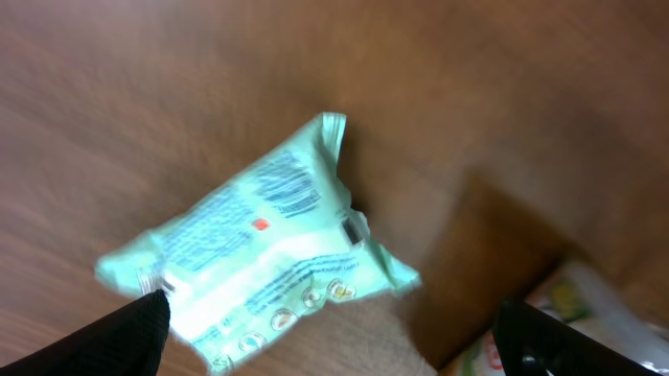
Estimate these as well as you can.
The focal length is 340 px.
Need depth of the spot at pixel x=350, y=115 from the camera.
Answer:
149mm
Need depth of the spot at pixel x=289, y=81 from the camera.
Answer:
144mm
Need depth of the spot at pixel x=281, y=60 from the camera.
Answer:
141mm
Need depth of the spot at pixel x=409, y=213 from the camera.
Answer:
165mm
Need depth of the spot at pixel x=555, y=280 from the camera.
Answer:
156mm
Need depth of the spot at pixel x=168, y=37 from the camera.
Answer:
138mm
